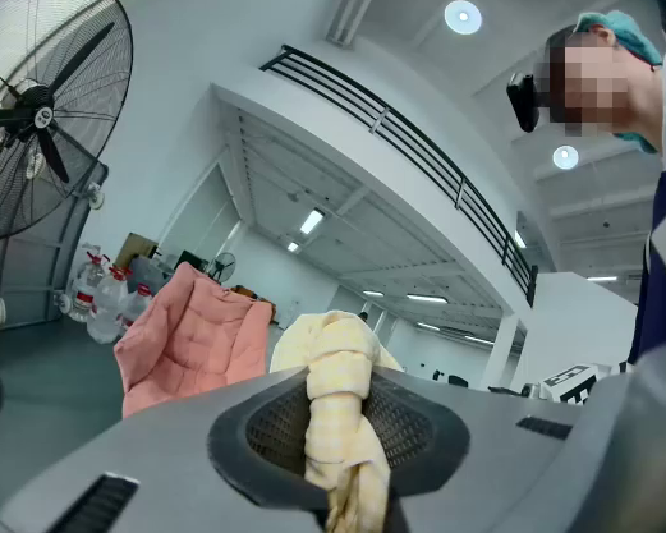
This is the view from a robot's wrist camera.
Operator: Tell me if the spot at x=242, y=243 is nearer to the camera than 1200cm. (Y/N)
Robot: Y
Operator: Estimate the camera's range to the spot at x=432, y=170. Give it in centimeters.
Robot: roughly 230.9cm
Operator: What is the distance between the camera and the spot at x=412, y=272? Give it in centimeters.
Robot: roughly 384.0cm
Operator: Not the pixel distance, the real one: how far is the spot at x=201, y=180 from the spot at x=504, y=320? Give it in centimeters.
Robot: roughly 539.9cm
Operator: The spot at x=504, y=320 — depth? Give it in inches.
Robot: roughly 108.1in
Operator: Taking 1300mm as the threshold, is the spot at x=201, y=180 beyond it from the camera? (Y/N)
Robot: Y
